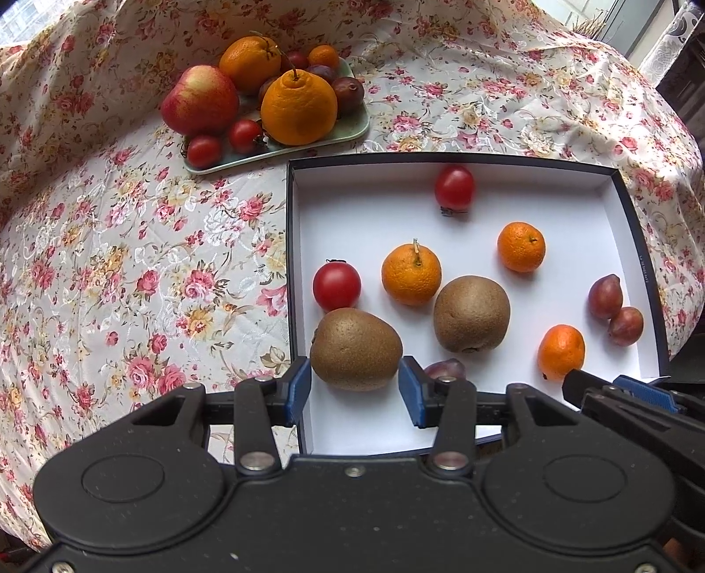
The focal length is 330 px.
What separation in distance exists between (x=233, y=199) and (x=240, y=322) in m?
0.108

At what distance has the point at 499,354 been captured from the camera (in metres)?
0.229

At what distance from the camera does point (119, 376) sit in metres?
0.218

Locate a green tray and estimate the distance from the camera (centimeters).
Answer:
(347, 128), 28.9 centimeters

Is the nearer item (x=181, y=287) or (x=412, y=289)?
(x=412, y=289)

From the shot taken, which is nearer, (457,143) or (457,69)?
(457,143)

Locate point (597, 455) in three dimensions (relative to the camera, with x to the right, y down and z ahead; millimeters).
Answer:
(53, 37, 50)

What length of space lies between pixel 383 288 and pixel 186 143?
0.241m

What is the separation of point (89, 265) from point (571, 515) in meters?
0.370

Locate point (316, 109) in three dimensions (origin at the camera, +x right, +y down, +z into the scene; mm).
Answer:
(-32, -144, 239)

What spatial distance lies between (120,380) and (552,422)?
0.294 meters

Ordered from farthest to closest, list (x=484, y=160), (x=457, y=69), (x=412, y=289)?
(x=457, y=69), (x=484, y=160), (x=412, y=289)

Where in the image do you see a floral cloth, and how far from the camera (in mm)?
(131, 264), 247 mm

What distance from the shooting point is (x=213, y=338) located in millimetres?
231

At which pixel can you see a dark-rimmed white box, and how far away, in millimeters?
[484,165], 244 millimeters

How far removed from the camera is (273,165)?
0.911 feet

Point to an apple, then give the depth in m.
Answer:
[201, 99], 0.228 m

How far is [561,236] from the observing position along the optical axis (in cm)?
25.8

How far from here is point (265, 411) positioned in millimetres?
82

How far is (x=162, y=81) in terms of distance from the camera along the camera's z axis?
27.6cm

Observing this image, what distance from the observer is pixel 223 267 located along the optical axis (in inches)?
9.72
